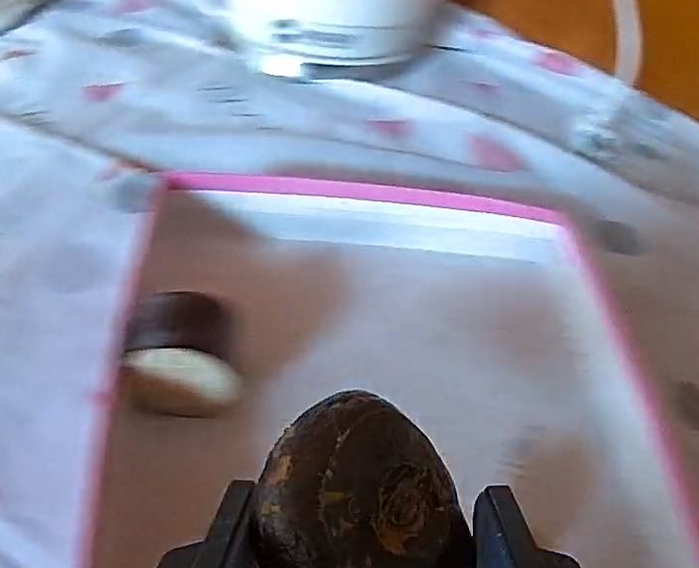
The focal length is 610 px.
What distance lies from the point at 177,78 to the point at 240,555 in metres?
0.34

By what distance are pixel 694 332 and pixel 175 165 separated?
28.3cm

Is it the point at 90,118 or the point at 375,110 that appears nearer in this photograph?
the point at 90,118

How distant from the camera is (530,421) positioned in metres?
0.22

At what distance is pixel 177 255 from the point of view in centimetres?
24.1

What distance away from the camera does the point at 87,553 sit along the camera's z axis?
127 millimetres

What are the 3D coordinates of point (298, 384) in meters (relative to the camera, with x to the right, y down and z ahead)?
(-0.018, 0.035, 0.209)

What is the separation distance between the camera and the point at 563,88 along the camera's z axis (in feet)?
1.45

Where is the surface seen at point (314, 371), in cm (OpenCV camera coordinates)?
(-1.3, 3.1, 21.4)

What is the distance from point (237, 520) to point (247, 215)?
17.5cm

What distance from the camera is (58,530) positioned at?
15.6 cm

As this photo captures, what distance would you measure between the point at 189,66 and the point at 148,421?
10.58 inches

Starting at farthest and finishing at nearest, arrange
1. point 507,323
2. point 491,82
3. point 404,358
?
1. point 491,82
2. point 507,323
3. point 404,358

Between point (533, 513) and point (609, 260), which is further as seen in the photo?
point (609, 260)

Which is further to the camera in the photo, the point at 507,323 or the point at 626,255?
the point at 626,255

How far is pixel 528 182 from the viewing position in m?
0.33

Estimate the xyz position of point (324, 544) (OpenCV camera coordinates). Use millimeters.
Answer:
(-4, 42, 92)

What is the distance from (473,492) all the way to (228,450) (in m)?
0.08

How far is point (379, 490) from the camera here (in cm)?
10.2

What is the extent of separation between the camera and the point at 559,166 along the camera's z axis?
343 millimetres

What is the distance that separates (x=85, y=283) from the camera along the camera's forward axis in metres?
0.23

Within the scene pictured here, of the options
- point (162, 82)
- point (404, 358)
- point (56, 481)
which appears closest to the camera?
point (56, 481)

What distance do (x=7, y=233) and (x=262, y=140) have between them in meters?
0.14
